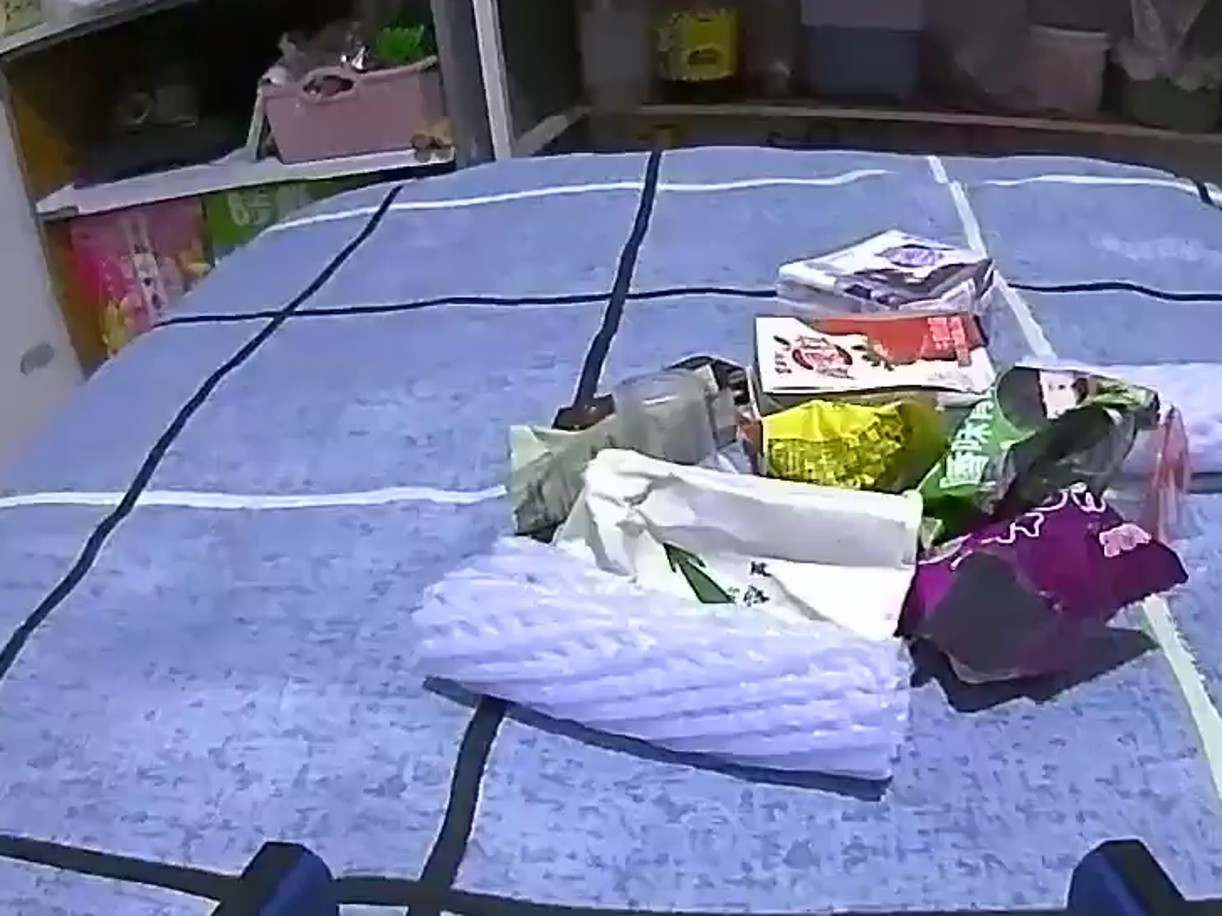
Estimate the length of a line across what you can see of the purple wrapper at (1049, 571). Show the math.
Actual size ≈ 5.2 cm
Opposite edges: (942, 654), (1121, 517)
Size in pixels = √((1121 − 942)² + (654 − 517)²) = 225 px
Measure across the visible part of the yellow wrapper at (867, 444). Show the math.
Actual size ≈ 4.9 cm
Opposite edges: (763, 444), (945, 444)
Size in pixels = 945 − 763 = 182 px
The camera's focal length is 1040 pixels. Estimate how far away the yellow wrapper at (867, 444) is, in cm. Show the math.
Depth = focal length × actual size ÷ size in pixels = 1040 × 4.9 ÷ 182 = 28.0 cm
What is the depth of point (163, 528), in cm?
31.7
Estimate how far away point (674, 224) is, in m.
0.514
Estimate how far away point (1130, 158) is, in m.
1.253
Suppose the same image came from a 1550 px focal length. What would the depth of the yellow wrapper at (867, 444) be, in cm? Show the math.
Depth = focal length × actual size ÷ size in pixels = 1550 × 4.9 ÷ 182 = 41.7 cm
